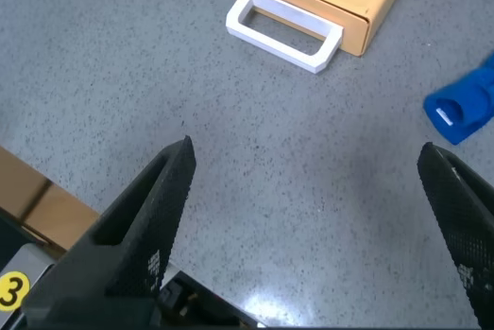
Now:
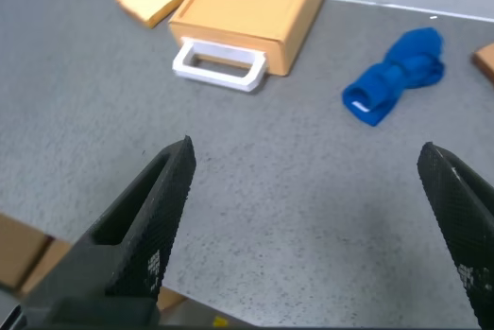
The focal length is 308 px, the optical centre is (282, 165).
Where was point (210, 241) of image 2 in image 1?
[249, 244]
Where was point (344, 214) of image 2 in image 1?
[400, 244]
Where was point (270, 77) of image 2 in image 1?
[341, 53]
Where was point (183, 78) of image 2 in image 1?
[235, 37]
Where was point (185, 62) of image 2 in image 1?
[241, 18]
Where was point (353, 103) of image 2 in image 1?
[437, 111]
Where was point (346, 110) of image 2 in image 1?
[425, 116]
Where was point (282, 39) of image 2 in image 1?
[371, 17]
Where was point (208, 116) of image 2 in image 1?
[260, 92]
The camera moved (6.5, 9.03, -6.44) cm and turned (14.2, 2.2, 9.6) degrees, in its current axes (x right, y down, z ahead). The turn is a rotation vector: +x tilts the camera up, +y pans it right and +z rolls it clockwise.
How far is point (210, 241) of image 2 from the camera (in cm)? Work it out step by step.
In image 1: (249, 244)
Lens distortion: small
With the camera's turn undone = (249, 244) rotated by (-14.2, -2.2, -9.6) degrees = (255, 339)
Shift in y = 339 - 241 = 98 px
Pixels from centre = 339 - 165 = 174 px
Depth = (focal length * move down - pixels from centre * move ahead) / shift = (308 * 9.03 - 174 * (-6.44)) / 98 = (2781.24 - (-1120.56)) / 98 = 3901.8 / 98 = 39.8 cm
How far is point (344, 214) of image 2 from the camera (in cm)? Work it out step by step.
In image 1: (400, 244)
Lens distortion: small
With the camera's turn undone = (400, 244) rotated by (-14.2, -2.2, -9.6) degrees = (416, 308)
Shift in y = 308 - 214 = 94 px
Pixels from centre = 308 - 165 = 143 px
Depth = (focal length * move down - pixels from centre * move ahead) / shift = (308 * 9.03 - 143 * (-6.44)) / 94 = (2781.24 - (-920.92)) / 94 = 3702.16 / 94 = 39.4 cm
